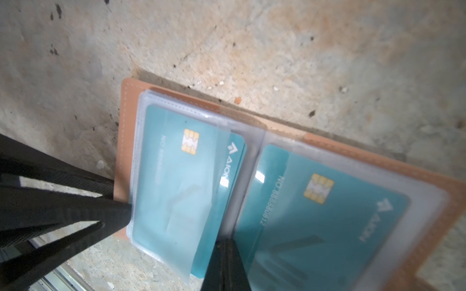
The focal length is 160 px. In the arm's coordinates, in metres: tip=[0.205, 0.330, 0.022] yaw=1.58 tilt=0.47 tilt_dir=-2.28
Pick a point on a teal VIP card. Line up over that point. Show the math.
Teal VIP card: at (319, 219)
Where the gripper would land: (228, 240)
Offset right in the picture ~ 0.047 m
Offset up in the picture ~ 0.028 m
Picture right, in the arm's axes = (cos(yaw), sin(yaw)) = (cos(1.58), sin(1.58)) = (-0.009, 1.000)
Picture up, in the arm's axes = (-sin(yaw), cos(yaw)) = (-1.000, -0.009)
Move = offset right * picture right + offset up * picture up = 0.047 * (-0.009, 1.000) + 0.028 * (-1.000, -0.009) = (-0.028, 0.047) m
Goal = tip + move = (0.205, 0.330) + (-0.028, 0.047) = (0.177, 0.377) m
Length of the move = sqrt((-0.028)**2 + 0.047**2) = 0.055 m
Lined up already (within 0.02 m)? 0.055 >= 0.02, so no
